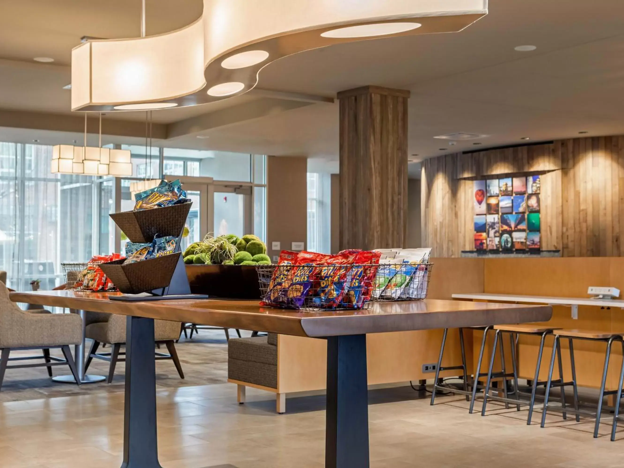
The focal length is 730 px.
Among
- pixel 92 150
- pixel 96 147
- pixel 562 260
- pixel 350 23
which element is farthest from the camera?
pixel 96 147

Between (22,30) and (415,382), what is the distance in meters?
4.64

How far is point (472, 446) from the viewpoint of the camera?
4.23 meters

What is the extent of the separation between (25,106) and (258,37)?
365 inches

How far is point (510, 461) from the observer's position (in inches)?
153

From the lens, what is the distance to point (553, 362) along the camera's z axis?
16.0ft

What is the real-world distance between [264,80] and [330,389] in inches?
246

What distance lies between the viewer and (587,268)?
5.51m

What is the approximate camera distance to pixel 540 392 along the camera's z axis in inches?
232

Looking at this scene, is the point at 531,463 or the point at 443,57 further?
the point at 443,57

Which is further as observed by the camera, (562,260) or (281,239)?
(281,239)

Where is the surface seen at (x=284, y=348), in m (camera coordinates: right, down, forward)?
(-0.19, 0.79, 5.08)

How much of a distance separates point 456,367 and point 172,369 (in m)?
2.83

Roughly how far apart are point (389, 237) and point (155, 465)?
535 centimetres

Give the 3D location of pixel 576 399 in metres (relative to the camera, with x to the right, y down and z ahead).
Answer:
(1.78, 1.12, 4.93)

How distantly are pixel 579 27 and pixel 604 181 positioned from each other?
616cm

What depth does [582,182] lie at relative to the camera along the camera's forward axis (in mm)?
11685

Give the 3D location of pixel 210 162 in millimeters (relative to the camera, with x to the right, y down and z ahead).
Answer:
(-1836, -1293, 13257)

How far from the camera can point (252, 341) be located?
539cm

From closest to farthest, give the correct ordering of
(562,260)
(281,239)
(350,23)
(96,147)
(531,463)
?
(350,23) < (531,463) < (562,260) < (96,147) < (281,239)

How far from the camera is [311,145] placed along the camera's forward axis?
12196mm

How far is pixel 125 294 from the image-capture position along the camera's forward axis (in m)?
2.63
